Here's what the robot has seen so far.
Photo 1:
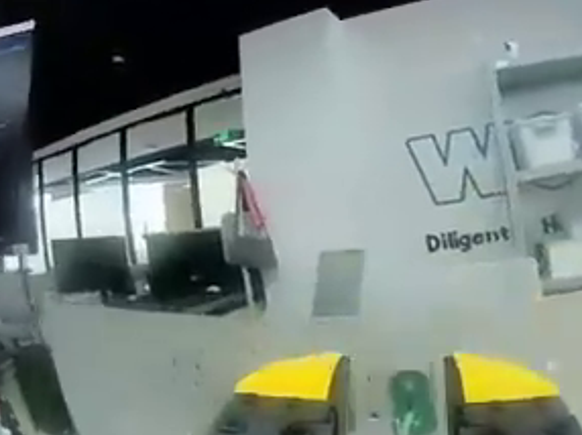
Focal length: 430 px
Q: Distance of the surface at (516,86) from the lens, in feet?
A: 6.7 feet
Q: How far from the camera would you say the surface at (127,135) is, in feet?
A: 15.7 feet
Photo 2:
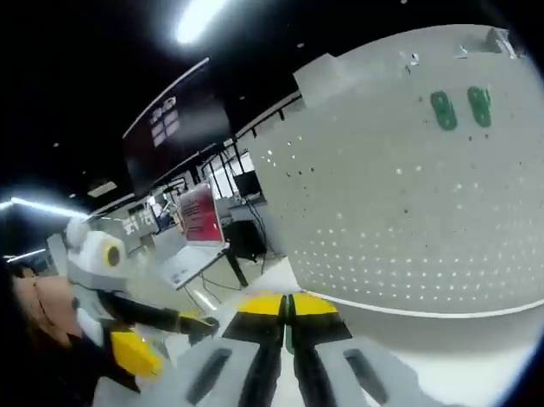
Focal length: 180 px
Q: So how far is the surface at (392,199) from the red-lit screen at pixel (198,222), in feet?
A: 2.3 feet
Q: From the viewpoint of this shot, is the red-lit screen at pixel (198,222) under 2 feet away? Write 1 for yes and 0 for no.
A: 0
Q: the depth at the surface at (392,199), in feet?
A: 0.6 feet
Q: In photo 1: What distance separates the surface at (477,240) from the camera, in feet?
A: 8.2 feet
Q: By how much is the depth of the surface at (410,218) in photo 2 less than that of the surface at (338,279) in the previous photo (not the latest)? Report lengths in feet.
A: 8.3 feet
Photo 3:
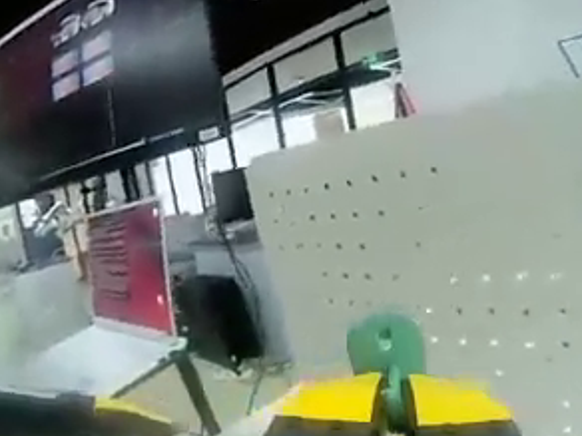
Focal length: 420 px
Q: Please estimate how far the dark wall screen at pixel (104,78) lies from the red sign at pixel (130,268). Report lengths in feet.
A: 1.1 feet
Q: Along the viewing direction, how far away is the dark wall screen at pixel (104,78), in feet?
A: 2.0 feet
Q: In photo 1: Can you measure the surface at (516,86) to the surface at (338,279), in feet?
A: 5.2 feet
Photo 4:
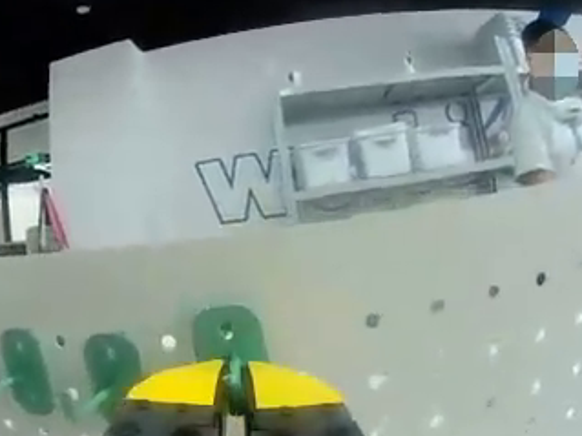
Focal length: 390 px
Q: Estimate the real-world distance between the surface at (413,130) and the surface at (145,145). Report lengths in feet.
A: 5.7 feet
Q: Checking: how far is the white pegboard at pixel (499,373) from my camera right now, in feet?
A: 0.4 feet
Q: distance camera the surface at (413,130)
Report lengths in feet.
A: 6.5 feet
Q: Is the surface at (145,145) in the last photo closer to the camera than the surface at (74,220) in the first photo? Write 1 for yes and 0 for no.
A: 1
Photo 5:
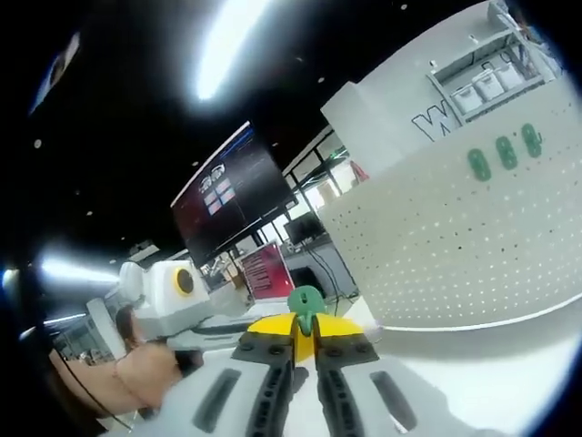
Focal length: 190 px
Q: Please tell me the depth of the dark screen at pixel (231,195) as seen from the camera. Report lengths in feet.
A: 2.2 feet
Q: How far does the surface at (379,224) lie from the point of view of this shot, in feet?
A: 1.1 feet
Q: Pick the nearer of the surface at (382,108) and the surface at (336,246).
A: the surface at (336,246)
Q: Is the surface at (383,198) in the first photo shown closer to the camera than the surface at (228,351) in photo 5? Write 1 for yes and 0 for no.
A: 0
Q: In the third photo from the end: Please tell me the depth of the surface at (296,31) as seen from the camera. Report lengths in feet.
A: 13.7 feet
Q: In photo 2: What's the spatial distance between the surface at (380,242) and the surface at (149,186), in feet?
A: 2.7 feet
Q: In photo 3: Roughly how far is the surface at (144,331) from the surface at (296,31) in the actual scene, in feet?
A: 13.4 feet
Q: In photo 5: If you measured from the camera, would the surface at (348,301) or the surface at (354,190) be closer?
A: the surface at (354,190)
